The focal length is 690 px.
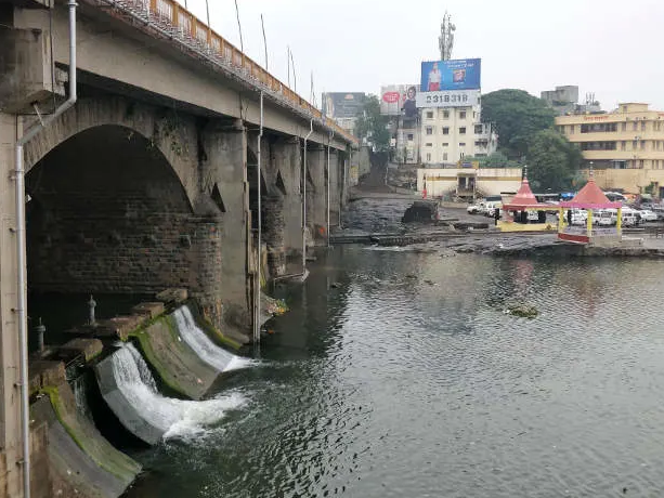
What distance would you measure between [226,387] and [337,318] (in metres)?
9.56

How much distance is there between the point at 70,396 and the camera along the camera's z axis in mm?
13764

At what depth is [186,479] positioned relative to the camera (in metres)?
13.8

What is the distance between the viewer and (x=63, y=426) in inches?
504

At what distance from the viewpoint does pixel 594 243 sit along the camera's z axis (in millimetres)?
49491

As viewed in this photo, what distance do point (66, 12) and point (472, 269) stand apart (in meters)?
33.6

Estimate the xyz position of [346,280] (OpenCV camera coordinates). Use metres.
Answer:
(0.76, 1.74, 38.04)

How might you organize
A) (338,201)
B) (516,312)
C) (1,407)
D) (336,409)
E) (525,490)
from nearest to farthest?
(1,407) → (525,490) → (336,409) → (516,312) → (338,201)

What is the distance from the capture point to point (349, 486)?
13720mm

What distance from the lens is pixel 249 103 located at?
26350 millimetres

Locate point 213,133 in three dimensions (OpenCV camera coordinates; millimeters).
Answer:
(-4193, -4097, 24485)

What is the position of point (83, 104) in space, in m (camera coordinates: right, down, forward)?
(-5.72, -3.33, 15.80)

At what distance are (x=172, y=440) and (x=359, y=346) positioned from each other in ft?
31.4

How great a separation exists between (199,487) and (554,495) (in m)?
6.82

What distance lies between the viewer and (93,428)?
1436 centimetres

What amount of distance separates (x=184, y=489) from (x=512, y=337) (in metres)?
15.6

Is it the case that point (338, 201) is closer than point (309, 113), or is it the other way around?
point (309, 113)

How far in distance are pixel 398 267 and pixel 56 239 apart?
23493mm

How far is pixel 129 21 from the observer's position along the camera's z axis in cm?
1379

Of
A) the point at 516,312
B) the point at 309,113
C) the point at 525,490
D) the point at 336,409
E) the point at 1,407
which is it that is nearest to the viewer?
the point at 1,407

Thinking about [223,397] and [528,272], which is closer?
[223,397]

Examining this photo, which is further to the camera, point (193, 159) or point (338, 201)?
point (338, 201)

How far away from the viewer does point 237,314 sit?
25.1 m
